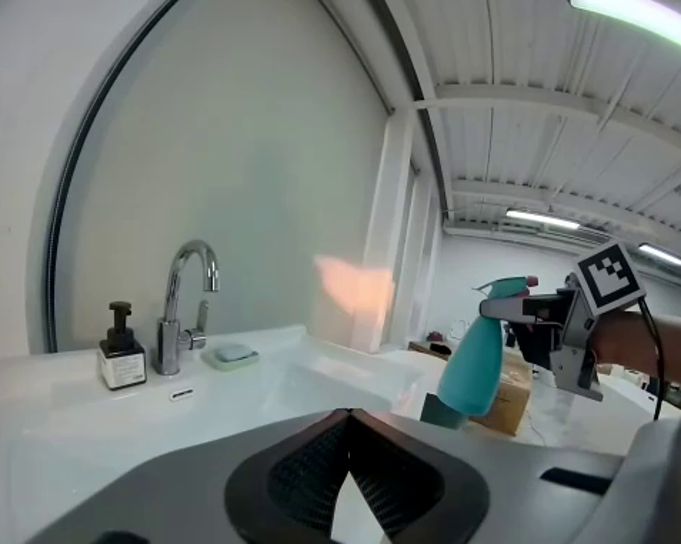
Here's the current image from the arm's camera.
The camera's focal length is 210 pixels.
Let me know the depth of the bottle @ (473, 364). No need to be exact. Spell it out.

two hundred thirty-eight millimetres

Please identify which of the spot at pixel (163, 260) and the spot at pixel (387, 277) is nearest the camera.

the spot at pixel (163, 260)

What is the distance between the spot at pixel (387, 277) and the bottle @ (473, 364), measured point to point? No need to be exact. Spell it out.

one thousand three hundred seventy millimetres

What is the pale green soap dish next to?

The soap dish is next to the chrome faucet on the sink.

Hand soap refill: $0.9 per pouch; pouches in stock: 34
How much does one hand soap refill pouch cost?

One hand soap refill pouch costs $0.9.

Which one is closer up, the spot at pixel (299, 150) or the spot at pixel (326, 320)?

the spot at pixel (299, 150)

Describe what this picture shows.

A wide-angle view shows a white sink with a chrome faucet, a dark soap pump bottle and a soap dish, while a gripper with a black-and-white marker holds a teal spray bottle on the right.

